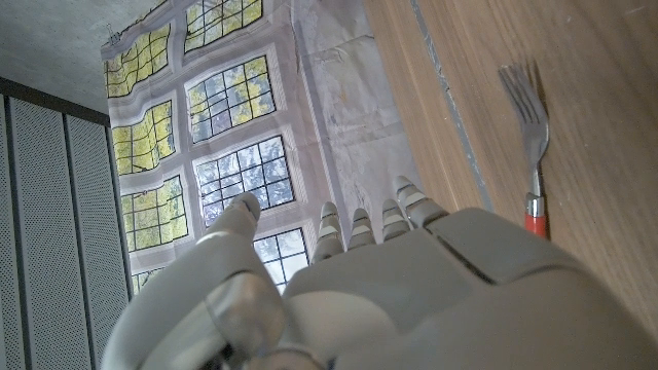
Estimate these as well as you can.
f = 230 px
Report the depth value at the red handle. (Unit: centimeters) Number only.
18.3
Is the spot at pixel (280, 278) more distant from the camera than 100cm? True or false?
False.
which is deeper the spot at pixel (432, 111) or the spot at pixel (131, 97)
spot at pixel (131, 97)
